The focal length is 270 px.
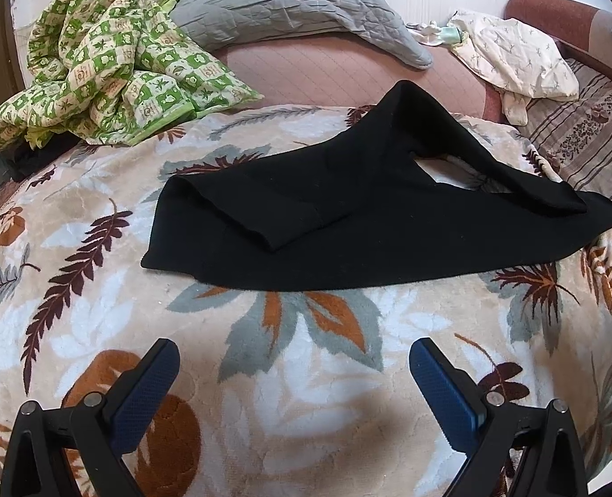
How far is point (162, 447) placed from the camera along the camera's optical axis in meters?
0.110

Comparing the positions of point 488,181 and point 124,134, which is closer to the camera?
point 488,181

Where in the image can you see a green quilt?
[99, 54]

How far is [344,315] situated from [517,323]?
0.149m

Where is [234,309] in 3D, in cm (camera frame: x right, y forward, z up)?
(-4.9, 18.2, -4.2)

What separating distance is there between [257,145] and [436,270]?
0.282 m

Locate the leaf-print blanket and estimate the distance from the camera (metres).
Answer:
[289,413], 0.132 metres

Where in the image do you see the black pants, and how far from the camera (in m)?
[352, 232], 0.221 m

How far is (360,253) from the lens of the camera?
21.0 cm

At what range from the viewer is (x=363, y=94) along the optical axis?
528mm

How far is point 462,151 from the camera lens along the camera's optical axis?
0.297 meters

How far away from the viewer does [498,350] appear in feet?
0.505

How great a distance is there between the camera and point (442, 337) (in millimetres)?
167

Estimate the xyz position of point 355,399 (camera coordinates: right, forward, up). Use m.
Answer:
(0.030, 0.138, -0.086)

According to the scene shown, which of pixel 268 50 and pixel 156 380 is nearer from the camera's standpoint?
pixel 156 380

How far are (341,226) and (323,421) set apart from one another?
5.84 inches

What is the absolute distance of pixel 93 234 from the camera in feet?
0.764

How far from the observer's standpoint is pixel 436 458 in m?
0.109

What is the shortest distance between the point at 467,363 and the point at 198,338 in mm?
183

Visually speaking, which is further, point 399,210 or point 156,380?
point 399,210
